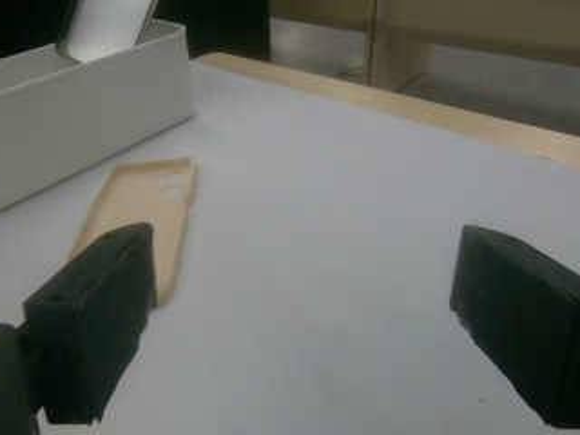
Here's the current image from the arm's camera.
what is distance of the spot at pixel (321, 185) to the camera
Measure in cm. Looks like 34.1 centimetres.
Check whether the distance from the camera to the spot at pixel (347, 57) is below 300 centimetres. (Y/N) Y
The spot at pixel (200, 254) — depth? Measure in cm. Somewhere near 28.4 centimetres.
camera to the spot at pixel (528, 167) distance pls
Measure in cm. Around 34.6 centimetres.
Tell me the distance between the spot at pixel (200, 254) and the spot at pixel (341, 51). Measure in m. Roughly 2.542 metres in a straight line.
